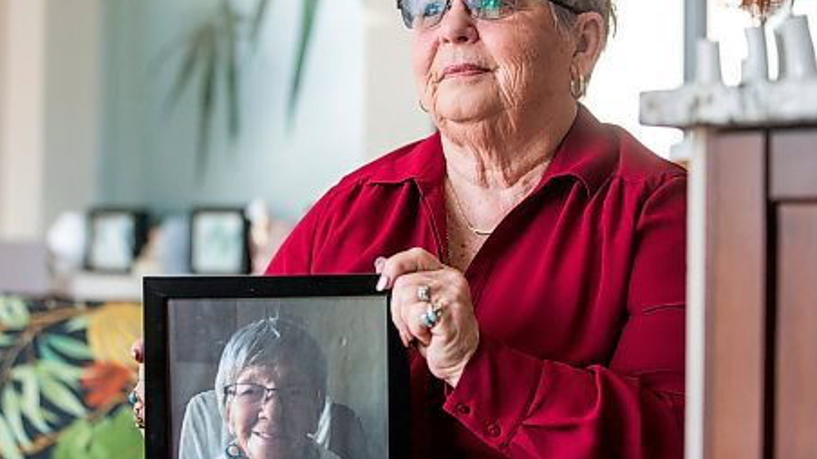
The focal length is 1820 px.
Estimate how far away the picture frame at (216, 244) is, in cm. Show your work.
Opposite edges: (219, 206), (219, 275)
Physical span ≈ 22.6 cm
Span in the image = 275 - 206 = 69 px
Distance from the camera = focal length * physical span / span in the image = 1820 * 22.6 / 69 = 596.1 cm
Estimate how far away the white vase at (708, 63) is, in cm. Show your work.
Opposite edges: (708, 38), (708, 84)
Physical span ≈ 2.9 cm
Span in the image = 84 - 38 = 46 px
Distance from the camera = focal length * physical span / span in the image = 1820 * 2.9 / 46 = 114.7 cm
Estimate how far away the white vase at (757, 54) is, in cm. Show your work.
Opposite edges: (755, 25), (755, 82)
Physical span ≈ 3.6 cm
Span in the image = 82 - 25 = 57 px
Distance from the camera = focal length * physical span / span in the image = 1820 * 3.6 / 57 = 114.9 cm
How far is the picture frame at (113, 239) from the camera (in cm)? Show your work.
Opposite edges: (85, 239), (147, 239)
Physical span ≈ 22.5 cm
Span in the image = 147 - 85 = 62 px
Distance from the camera = focal length * physical span / span in the image = 1820 * 22.5 / 62 = 660.5 cm
